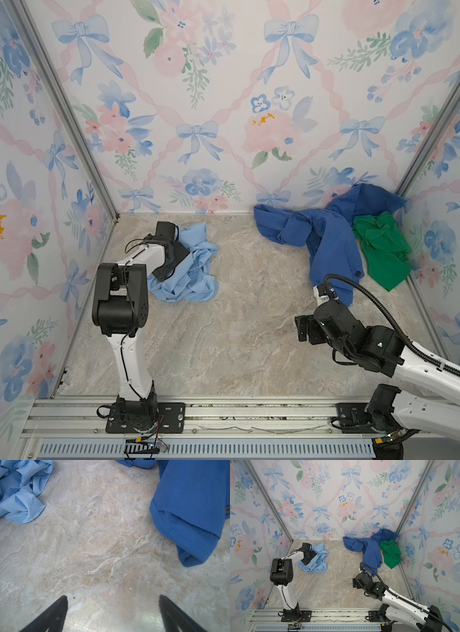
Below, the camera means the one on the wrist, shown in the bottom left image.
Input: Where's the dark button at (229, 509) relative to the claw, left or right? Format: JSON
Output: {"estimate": "right"}
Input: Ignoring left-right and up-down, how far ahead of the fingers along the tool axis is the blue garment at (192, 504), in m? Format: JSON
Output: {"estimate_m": 0.126}
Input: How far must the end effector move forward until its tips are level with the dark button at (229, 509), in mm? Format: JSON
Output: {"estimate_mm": 171}
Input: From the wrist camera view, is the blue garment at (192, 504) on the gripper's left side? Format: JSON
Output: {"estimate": false}
